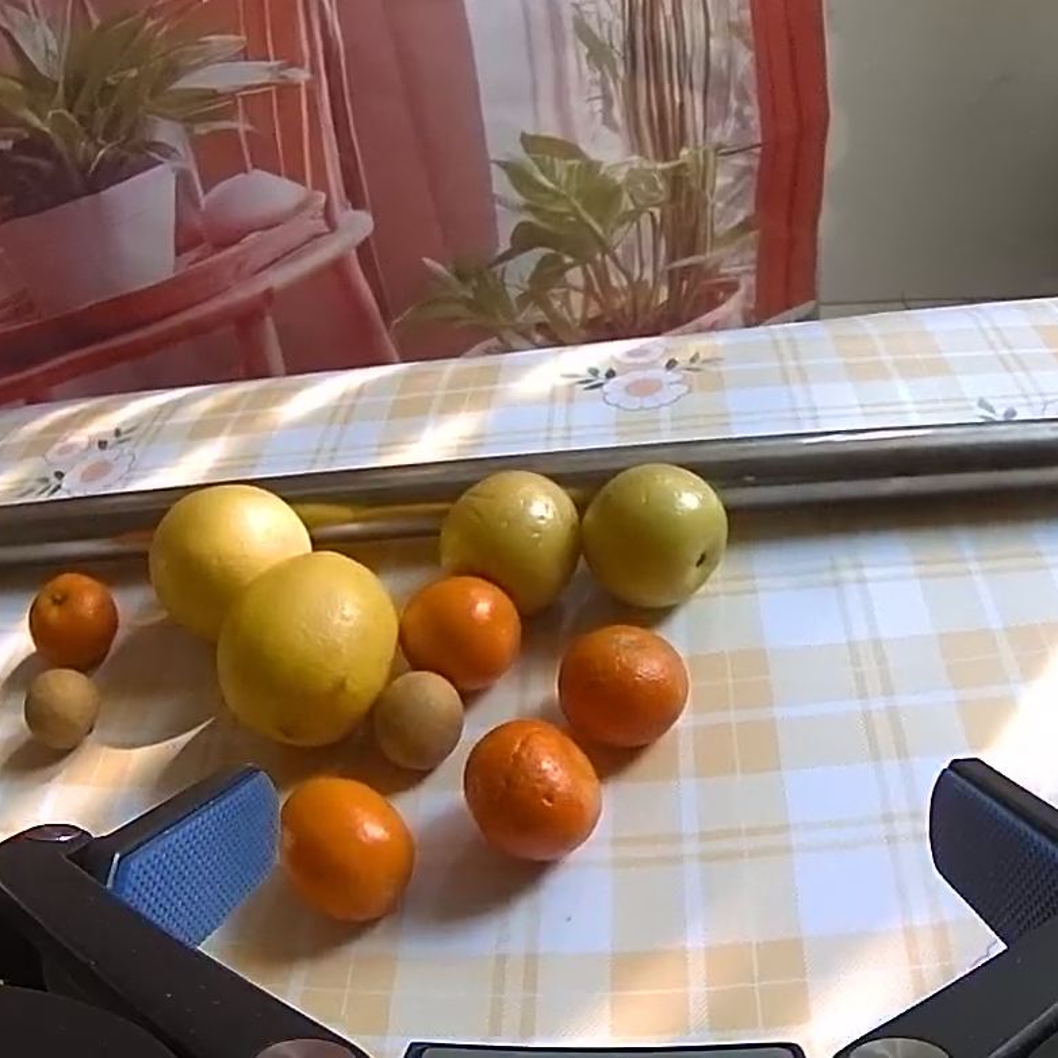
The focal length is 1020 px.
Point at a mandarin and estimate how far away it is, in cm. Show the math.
Location: (533, 804)
Opposite edges: (491, 730), (571, 850)
Apparent size = √((571 - 491)² + (850 - 730)²) = 144 px
Physical size ≈ 3.7 cm
Depth = focal length × physical size / apparent size = 1020 × 3.7 / 144 = 26.2 cm
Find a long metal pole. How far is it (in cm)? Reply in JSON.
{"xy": [932, 462], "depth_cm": 34.8}
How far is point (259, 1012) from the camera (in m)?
0.063
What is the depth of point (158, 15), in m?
0.580
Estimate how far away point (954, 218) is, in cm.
134.5
